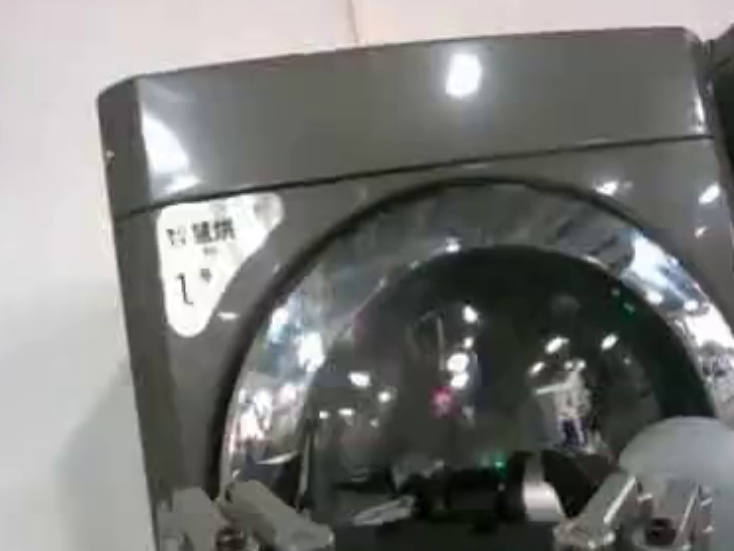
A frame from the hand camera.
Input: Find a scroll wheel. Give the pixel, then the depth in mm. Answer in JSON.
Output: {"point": null, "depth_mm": null}
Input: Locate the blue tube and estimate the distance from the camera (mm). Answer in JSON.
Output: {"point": null, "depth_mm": null}
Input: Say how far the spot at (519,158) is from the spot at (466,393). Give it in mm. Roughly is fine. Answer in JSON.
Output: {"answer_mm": 242}
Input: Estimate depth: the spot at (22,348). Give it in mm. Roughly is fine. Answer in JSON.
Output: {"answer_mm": 1258}
